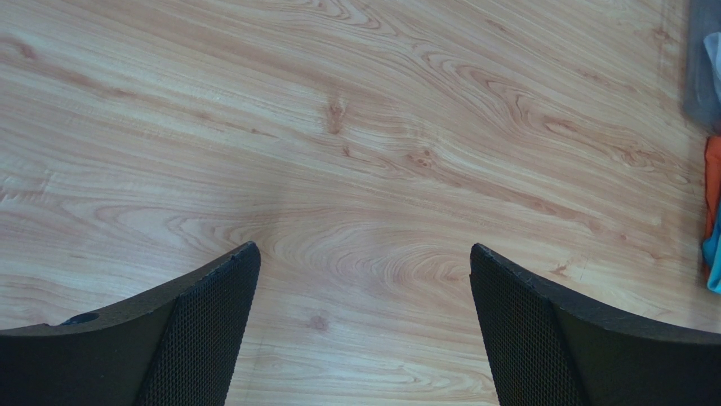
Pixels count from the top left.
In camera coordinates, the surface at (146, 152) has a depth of 25.5 cm.
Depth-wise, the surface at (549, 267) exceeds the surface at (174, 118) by 11.6 cm.
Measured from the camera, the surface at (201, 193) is 26.6 cm away.
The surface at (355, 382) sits 29.3 cm from the camera.
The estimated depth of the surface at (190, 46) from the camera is 27.3 cm.
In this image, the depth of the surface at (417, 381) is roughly 31.3 cm.
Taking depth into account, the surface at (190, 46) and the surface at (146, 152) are 8.7 cm apart.
